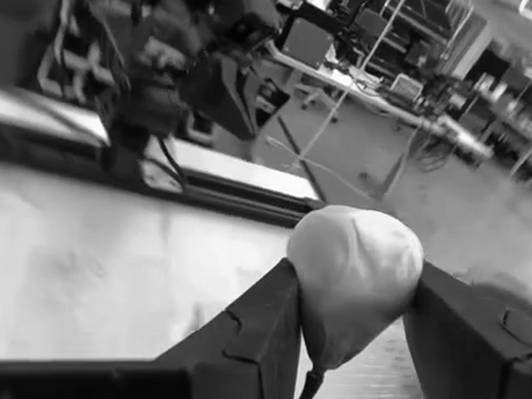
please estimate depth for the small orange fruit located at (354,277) 9 centimetres.
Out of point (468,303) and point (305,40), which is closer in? Point (468,303).
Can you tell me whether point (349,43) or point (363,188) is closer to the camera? Point (349,43).
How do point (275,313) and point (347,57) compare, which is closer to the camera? Point (275,313).
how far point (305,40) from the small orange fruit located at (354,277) 221 centimetres.
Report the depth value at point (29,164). 55 centimetres.
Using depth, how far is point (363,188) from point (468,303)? 337 centimetres.
